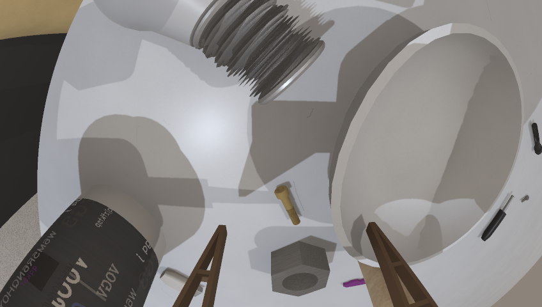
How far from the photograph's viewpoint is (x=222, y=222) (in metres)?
0.11

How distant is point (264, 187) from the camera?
0.324ft

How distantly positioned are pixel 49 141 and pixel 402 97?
0.20m

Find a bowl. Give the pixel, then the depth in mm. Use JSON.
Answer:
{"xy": [427, 143], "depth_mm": 85}

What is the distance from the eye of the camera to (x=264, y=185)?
0.10 m

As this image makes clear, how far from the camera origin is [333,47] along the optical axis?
0.239ft

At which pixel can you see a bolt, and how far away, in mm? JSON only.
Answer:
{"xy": [283, 196], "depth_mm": 93}

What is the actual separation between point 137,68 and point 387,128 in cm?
10.8

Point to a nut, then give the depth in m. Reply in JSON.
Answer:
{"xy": [296, 263], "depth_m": 0.102}

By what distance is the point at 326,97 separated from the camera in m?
0.08

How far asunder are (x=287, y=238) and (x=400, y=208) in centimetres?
6.3

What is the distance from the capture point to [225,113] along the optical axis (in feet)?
0.28

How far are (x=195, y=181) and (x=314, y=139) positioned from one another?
0.06 metres

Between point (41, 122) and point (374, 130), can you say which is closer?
point (374, 130)

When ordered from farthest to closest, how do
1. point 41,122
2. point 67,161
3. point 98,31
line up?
1. point 41,122
2. point 67,161
3. point 98,31

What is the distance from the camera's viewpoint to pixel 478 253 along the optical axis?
147 millimetres

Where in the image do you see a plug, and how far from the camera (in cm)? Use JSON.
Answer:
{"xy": [176, 281], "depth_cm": 12.5}

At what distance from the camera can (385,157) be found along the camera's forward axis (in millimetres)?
88

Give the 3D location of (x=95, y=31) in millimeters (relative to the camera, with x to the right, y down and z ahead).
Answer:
(-80, -55, 65)

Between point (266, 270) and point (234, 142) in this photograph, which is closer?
point (234, 142)

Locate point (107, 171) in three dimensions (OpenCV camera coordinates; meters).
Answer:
(-0.090, 0.010, 0.096)
